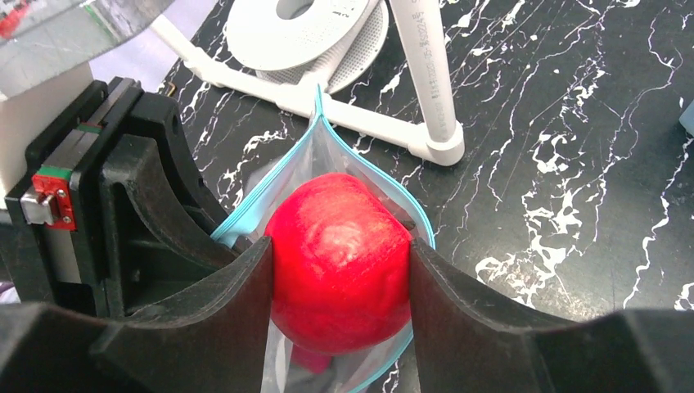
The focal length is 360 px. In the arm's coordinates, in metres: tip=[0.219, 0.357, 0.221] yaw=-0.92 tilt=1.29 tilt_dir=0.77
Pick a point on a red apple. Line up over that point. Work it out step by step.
Red apple: pixel (340, 263)
Where the gripper would land: (343, 245)
Offset right in the picture ≈ 0.007 m
Offset up in the picture ≈ -0.011 m
Picture right, in the arm's axes = (cos(yaw), sin(yaw)) = (cos(-0.92), sin(-0.92)) = (0.606, -0.796)
Picture up, in the arm's axes = (-sin(yaw), cos(yaw)) = (0.796, 0.606)
Move = offset right · picture right + offset up · picture up = 0.007 · (0.606, -0.796) + (-0.011) · (0.796, 0.606) = (-0.005, -0.012) m
Target = tip + move = (0.219, 0.357) + (-0.005, -0.012) = (0.214, 0.345) m
Length of the move = √((-0.005)² + (-0.012)²) = 0.013 m
Lined up before moving (within 0.02 m)? 0.013 < 0.02, so yes
